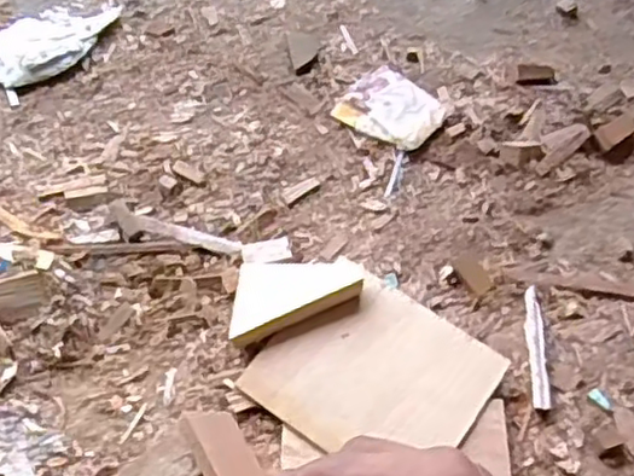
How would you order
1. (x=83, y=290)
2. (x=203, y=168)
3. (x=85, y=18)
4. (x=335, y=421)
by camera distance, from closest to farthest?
1. (x=335, y=421)
2. (x=83, y=290)
3. (x=203, y=168)
4. (x=85, y=18)

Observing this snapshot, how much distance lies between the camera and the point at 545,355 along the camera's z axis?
0.648 m

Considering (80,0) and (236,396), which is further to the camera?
(80,0)

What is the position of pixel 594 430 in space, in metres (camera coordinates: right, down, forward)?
(0.212, 0.147, 0.615)

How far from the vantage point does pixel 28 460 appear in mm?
594

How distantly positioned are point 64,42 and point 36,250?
245 millimetres

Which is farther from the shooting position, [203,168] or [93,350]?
[203,168]

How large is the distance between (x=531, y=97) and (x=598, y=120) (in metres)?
0.068

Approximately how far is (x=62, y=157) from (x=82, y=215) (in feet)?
0.244

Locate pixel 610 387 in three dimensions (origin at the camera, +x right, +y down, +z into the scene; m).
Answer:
(0.231, 0.118, 0.637)

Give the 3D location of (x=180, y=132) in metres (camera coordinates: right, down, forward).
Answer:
(-0.135, -0.104, 0.777)

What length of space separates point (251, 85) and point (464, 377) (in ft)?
1.230

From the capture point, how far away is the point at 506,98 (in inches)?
31.68

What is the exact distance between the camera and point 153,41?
827 mm

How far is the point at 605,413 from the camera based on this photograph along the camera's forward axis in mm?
623

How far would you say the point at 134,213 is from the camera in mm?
724

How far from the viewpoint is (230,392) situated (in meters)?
0.624

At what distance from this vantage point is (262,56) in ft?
2.706

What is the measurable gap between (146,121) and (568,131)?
0.412m

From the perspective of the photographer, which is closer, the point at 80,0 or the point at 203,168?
the point at 203,168

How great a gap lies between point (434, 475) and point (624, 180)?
563 mm

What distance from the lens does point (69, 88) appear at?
80.1 centimetres

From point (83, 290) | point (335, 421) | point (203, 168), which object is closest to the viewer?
point (335, 421)
